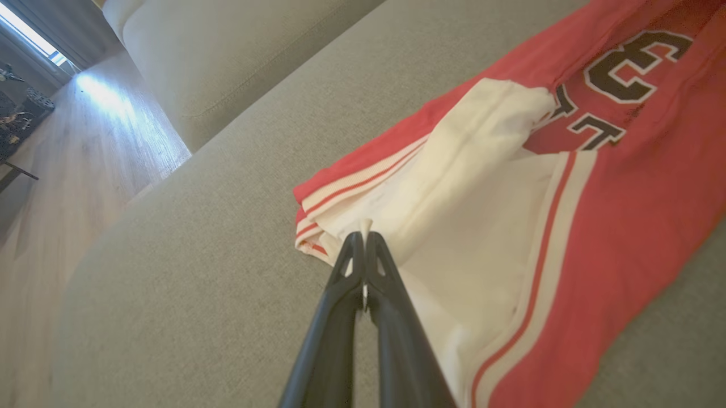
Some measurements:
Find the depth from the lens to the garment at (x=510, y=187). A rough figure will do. approx. 0.15 metres
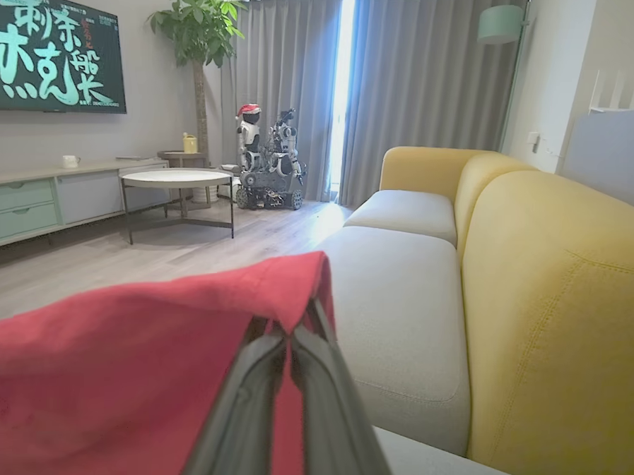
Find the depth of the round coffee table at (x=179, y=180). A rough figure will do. approx. 2.19 metres
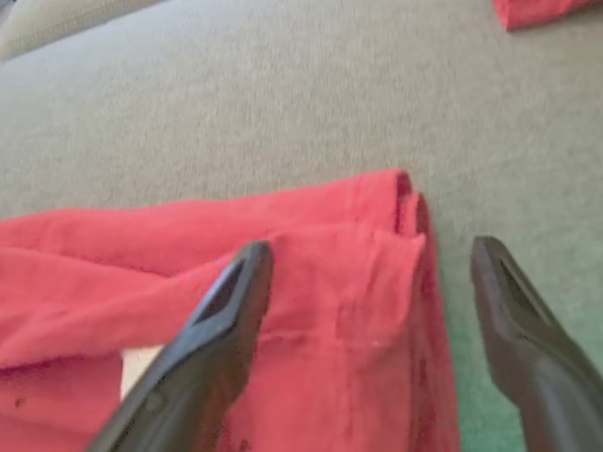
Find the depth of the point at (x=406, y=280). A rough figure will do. approx. 0.10 metres
